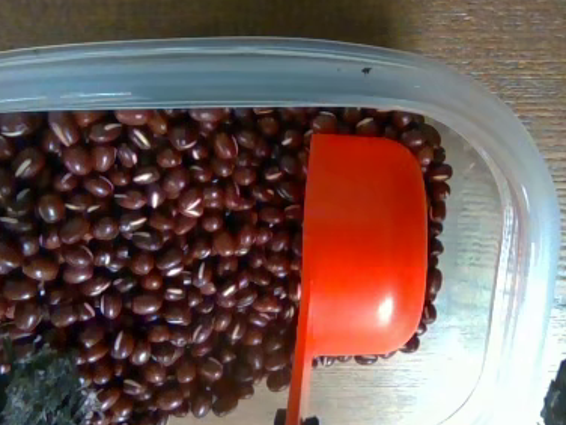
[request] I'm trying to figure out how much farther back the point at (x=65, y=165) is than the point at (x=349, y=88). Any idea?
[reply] With the point at (x=349, y=88) set to zero depth, the point at (x=65, y=165) sits at 2.7 centimetres.
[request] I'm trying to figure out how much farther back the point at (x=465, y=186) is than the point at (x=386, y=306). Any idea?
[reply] With the point at (x=386, y=306) set to zero depth, the point at (x=465, y=186) sits at 6.0 centimetres.
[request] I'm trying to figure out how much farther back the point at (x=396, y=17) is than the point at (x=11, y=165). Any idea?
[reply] With the point at (x=11, y=165) set to zero depth, the point at (x=396, y=17) sits at 3.7 centimetres.
